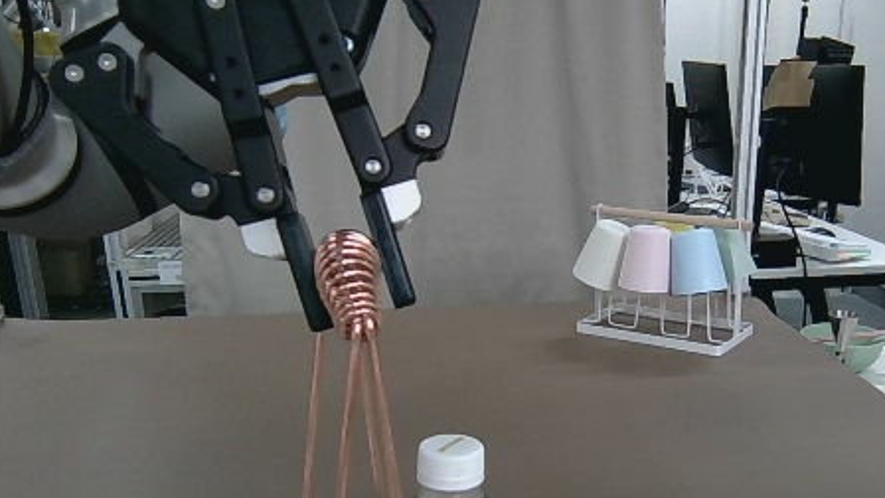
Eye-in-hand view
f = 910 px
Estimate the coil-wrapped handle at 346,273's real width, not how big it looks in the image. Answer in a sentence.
The true width of the coil-wrapped handle at 346,273 is 1.9 cm.
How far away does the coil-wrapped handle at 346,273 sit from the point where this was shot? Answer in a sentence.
Relative to the camera, the coil-wrapped handle at 346,273 sits at a depth of 28.3 cm.
